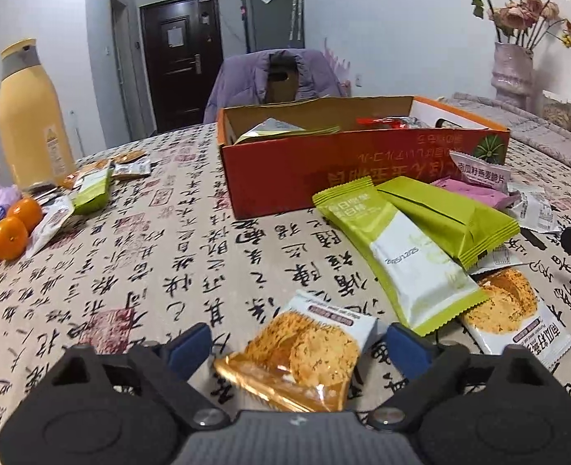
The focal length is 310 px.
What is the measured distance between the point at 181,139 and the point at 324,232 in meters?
0.468

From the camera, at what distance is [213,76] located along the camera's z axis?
419.8cm

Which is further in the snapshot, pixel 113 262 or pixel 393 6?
pixel 393 6

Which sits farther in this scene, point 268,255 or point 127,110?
point 127,110

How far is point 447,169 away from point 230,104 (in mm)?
1062

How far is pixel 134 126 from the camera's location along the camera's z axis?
10.965ft

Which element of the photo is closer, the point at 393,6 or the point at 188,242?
the point at 188,242

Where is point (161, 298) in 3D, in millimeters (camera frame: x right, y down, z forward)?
(-86, 44, 198)

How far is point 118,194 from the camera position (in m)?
0.378

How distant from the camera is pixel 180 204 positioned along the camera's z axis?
32.6 cm

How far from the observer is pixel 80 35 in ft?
5.832

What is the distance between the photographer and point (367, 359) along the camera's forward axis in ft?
0.482

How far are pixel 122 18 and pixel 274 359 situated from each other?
4.408 m

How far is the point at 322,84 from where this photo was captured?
121.2 centimetres

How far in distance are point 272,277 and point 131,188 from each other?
0.949 ft

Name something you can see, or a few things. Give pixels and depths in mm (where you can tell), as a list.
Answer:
- orange-and-white cracker packet [306, 360]: 131 mm
- tall yellow bottle [29, 115]
- red cardboard box [302, 173]: 267 mm

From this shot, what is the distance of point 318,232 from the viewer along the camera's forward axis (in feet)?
0.829

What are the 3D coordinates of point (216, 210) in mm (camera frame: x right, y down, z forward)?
(-69, -22, 304)
